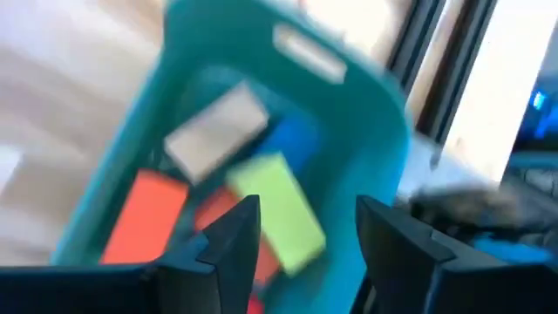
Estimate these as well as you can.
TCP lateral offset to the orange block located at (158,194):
Left: 8 centimetres
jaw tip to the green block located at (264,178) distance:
7 centimetres
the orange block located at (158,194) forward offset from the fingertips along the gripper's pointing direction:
4 centimetres
